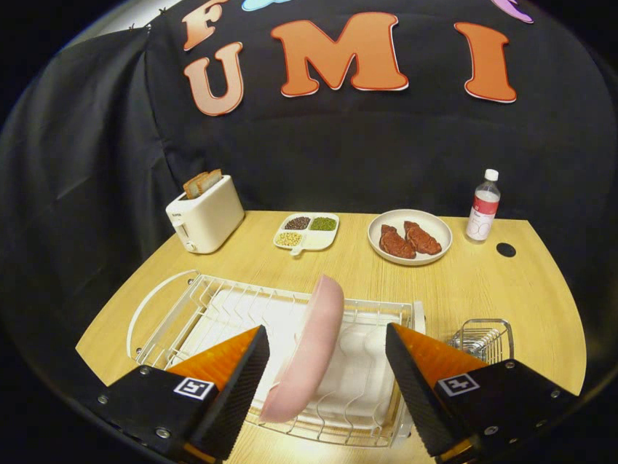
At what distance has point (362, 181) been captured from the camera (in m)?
0.680

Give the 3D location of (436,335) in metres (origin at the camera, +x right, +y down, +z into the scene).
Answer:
(0.198, 0.189, 0.305)

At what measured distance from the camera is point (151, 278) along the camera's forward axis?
55.5cm

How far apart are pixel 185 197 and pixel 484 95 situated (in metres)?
0.851

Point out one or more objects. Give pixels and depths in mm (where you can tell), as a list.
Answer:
- pink plate [310, 349]
- wooden table [507, 288]: 334 mm
- white wire dish rack [175, 314]
- small wire basket [485, 337]

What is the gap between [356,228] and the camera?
0.601 metres

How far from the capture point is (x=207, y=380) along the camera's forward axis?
0.076 metres

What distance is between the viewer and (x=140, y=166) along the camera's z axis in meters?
0.773

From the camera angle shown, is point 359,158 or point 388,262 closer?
point 388,262

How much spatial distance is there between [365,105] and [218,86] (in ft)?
1.611

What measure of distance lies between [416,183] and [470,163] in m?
0.178

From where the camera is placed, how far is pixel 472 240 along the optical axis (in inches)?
18.38

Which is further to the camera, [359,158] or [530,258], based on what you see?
[359,158]

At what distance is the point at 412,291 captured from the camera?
400mm

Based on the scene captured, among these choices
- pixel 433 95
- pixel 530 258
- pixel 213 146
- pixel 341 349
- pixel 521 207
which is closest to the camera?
pixel 341 349

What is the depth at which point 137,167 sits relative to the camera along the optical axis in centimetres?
76.5

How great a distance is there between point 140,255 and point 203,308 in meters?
0.725

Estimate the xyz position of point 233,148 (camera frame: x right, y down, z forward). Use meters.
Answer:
(-0.269, -0.333, 0.757)
